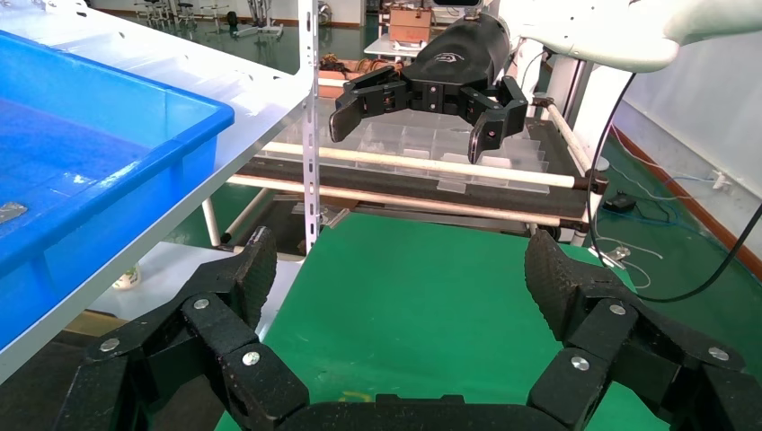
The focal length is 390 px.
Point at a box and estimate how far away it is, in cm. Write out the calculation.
Position in the image: (408, 21)
Edges: (390, 25), (430, 27)
Size in the image = √((430 - 390)² + (27 - 25)²) = 40 px
Physical size ≈ 31.5 cm
Depth = focal length × physical size / size in the image = 390 × 31.5 / 40 = 307.1 cm
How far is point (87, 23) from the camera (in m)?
0.500
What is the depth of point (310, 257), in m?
0.714
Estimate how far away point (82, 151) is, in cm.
36.3
